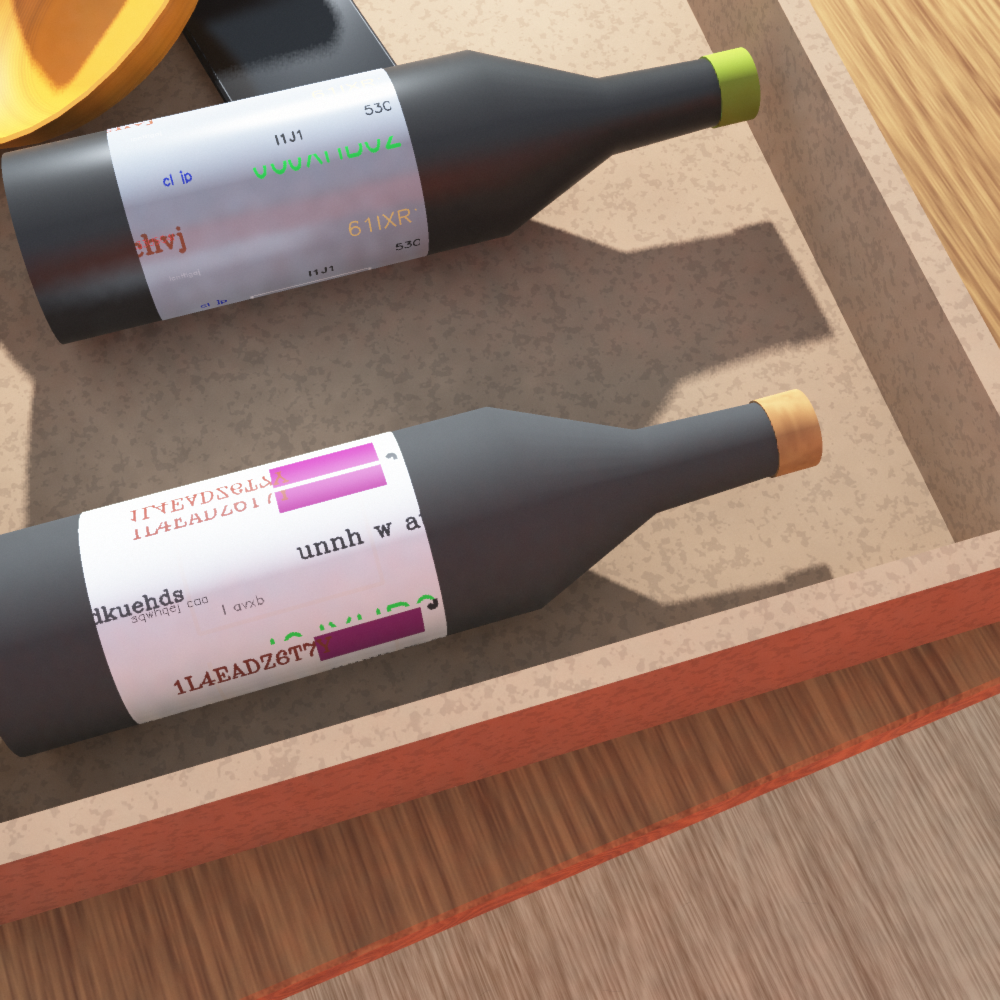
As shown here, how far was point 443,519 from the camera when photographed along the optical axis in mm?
446

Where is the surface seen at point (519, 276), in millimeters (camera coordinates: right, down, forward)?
(8, -96, 576)

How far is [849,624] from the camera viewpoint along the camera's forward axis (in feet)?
1.477

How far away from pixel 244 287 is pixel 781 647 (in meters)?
0.248

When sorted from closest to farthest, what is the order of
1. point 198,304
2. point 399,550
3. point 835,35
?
point 399,550, point 198,304, point 835,35

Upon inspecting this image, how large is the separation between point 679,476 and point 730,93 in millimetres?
178

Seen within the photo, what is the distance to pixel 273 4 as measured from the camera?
63.0 centimetres

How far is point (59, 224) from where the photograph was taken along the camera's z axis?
1.614 feet

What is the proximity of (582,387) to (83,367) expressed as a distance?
206 millimetres

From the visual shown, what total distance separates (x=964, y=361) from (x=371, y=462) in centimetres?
21.6

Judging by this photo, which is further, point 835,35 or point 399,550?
point 835,35

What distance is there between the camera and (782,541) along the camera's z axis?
52.5 cm

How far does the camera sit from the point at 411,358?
558 millimetres

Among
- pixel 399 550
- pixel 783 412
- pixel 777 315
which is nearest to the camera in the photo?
pixel 399 550

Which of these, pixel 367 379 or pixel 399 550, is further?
pixel 367 379

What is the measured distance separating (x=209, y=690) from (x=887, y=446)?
0.285m

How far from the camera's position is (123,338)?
0.560 metres

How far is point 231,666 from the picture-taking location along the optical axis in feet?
1.457

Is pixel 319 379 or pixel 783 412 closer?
pixel 783 412

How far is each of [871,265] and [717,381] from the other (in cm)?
7.6

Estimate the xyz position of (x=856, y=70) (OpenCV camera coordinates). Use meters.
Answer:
(0.169, -0.203, 0.633)

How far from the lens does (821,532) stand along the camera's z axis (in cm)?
52.7

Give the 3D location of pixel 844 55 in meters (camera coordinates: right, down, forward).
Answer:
(0.164, -0.212, 0.637)
